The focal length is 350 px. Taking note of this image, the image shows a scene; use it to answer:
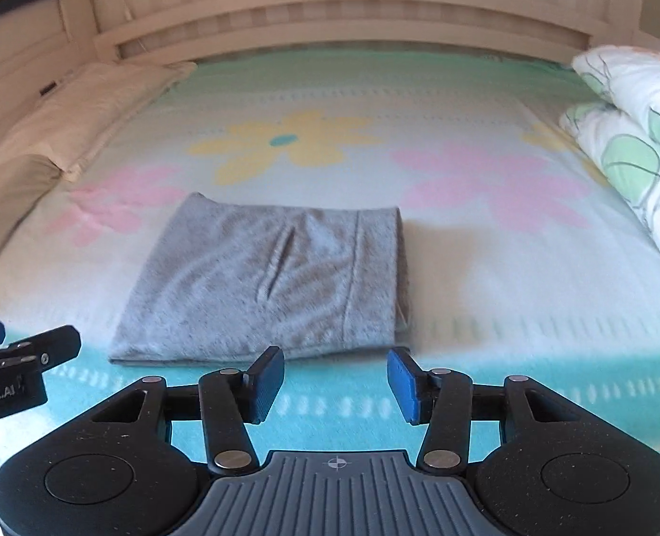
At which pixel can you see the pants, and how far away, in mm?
(269, 280), 368 mm

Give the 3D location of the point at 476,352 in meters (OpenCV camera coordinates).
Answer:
(0.140, 0.080, 0.319)

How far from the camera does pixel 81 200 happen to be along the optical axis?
583mm

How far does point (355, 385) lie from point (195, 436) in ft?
0.473

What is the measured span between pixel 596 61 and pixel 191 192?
0.801 m

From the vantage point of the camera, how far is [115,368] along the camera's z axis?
32.9 cm

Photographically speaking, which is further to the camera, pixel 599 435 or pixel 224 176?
pixel 224 176

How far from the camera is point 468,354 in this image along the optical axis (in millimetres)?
318

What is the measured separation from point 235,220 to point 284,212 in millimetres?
64

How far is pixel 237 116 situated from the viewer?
750 millimetres

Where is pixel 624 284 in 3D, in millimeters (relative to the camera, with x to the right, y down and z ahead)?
(385, 18, 354)

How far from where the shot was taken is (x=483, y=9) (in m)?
0.910

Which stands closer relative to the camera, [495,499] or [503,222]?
[495,499]

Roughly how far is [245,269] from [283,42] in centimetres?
102.7

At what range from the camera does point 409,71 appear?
2.958 feet

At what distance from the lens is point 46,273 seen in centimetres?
44.6

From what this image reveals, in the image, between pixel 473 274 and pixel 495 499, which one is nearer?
pixel 495 499

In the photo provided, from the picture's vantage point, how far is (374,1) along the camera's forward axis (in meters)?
0.952
